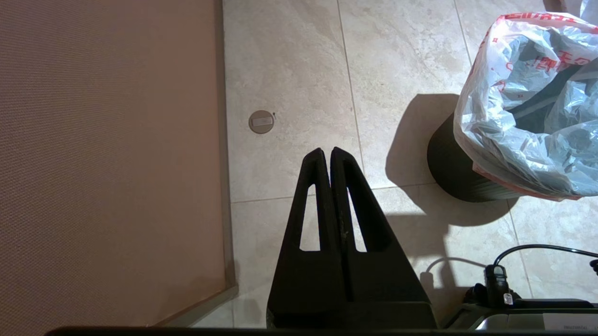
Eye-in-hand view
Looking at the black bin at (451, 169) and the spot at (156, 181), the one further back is the black bin at (451, 169).
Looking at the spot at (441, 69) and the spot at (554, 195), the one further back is the spot at (441, 69).
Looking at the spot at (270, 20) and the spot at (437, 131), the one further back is the spot at (270, 20).
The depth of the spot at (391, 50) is 788 mm.
